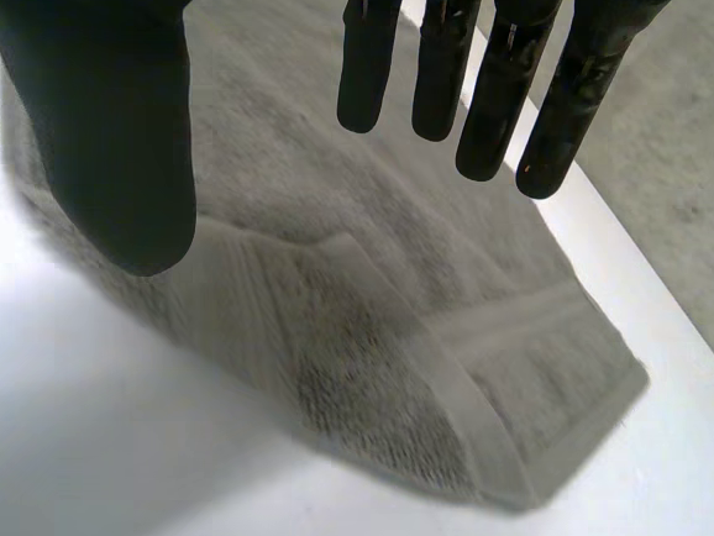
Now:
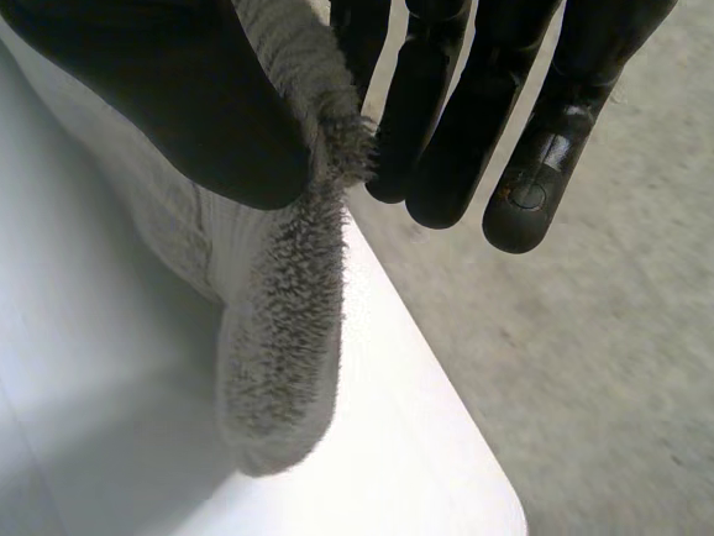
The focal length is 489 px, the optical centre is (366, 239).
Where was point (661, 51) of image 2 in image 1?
out of view
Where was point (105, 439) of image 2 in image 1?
[457, 427]
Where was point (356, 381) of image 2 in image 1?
[664, 391]
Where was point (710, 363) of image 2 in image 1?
out of view
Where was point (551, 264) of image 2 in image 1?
out of view
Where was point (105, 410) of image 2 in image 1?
[450, 391]
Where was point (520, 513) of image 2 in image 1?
out of view
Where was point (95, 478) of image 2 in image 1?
[458, 475]
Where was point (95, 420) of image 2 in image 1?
[444, 402]
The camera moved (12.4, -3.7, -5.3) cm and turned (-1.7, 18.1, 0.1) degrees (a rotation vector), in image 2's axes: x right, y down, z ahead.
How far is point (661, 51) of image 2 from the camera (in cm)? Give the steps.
Same point in image 1: out of view, so can't triangulate
Depth ≈ 58.2 cm
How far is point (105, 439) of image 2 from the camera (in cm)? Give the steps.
Same point in image 1: (457, 427)
Lens distortion: small
With the camera's turn undone = (457, 427) rotated by (1.7, -18.1, -0.1) degrees = (301, 409)
Disparity in x = 301 - 105 = 196 px
Pixels from centre = 301 - 366 = -65 px
Depth = (focal length · move right - pixels from centre · move ahead) / disparity = (489 · 12.4 - (-65) · (-5.3)) / 196 = (6063.6 - 344.5) / 196 = 5719.1 / 196 = 29.2 cm
